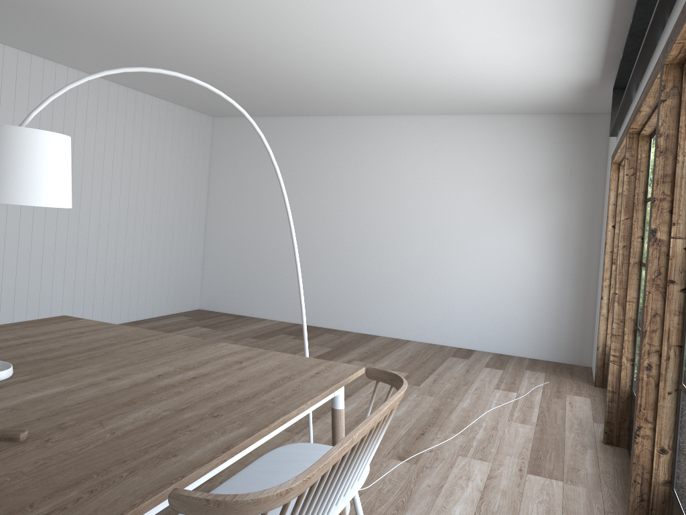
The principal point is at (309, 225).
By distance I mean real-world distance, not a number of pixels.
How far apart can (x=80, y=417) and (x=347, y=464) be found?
835 mm

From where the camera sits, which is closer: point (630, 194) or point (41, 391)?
point (41, 391)

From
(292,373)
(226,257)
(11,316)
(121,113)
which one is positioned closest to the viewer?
(292,373)

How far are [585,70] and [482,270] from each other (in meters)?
2.81

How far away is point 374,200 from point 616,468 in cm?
453

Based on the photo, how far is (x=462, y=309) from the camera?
721 centimetres

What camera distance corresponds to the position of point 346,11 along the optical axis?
403cm

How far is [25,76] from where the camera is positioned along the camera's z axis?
5745 millimetres

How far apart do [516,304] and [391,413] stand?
525 cm

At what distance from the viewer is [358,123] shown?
7812mm

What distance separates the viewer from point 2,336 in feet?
9.31

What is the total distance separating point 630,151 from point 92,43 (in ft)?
14.6

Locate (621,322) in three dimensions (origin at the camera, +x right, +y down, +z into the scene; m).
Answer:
(2.17, 0.67, 4.11)

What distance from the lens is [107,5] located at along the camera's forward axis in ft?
13.9

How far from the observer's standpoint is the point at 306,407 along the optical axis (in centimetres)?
213

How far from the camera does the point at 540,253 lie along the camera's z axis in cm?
687

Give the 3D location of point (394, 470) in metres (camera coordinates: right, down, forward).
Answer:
(0.50, 1.42, 3.43)

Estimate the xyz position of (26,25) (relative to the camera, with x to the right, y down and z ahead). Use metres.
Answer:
(-2.32, -1.64, 4.86)

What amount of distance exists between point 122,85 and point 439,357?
4.82 m

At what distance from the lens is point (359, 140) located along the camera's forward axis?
307 inches

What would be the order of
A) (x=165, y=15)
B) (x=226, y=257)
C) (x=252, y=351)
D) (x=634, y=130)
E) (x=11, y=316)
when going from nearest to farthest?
(x=252, y=351) < (x=634, y=130) < (x=165, y=15) < (x=11, y=316) < (x=226, y=257)

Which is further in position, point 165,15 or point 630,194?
point 165,15

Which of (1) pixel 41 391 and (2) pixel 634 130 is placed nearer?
(1) pixel 41 391
